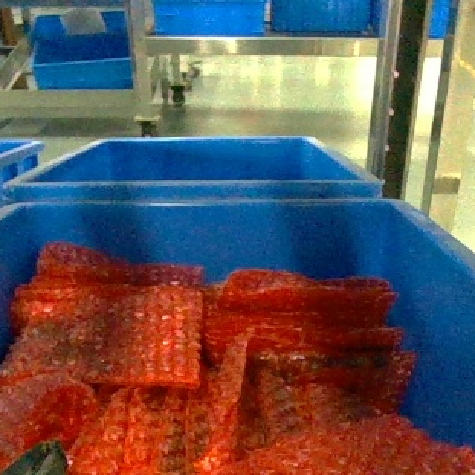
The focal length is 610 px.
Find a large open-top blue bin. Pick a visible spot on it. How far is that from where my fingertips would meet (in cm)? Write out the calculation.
Where the fingertips would meet: pixel (306, 459), depth ≈ 10.1 cm
Large open-top blue bin: pixel (124, 167), depth ≈ 96.8 cm
Forward = object depth − fingertip depth = 96.8 − 10.1 = 86.7 cm
Right of the fingertips ≈ -21.2 cm
Down from the fingertips ≈ -26.7 cm
Distance = √(forward² + right² + down²) = √(86.7² + (-21.2)² + (-26.7)²) = 93.2 cm
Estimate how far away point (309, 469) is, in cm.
28.6
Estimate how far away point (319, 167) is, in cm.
82.0
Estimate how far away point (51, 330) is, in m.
0.446
